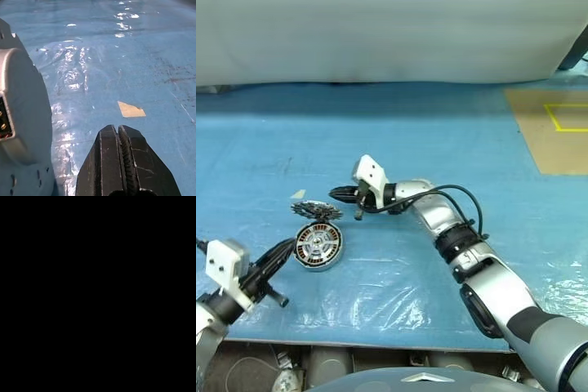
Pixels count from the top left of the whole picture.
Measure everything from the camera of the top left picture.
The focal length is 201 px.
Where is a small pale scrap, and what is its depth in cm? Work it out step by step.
Location: (131, 109)
Endpoints: (119, 108), (144, 116)
Span in the image = √((144 − 119)² + (116 − 108)²) = 26 px
True span ≈ 2.9 cm
Depth = focal length × true span ÷ span in the image = 201 × 2.9 ÷ 26 = 22.4 cm
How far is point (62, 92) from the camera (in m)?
0.251
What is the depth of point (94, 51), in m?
0.336
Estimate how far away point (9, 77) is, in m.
0.080
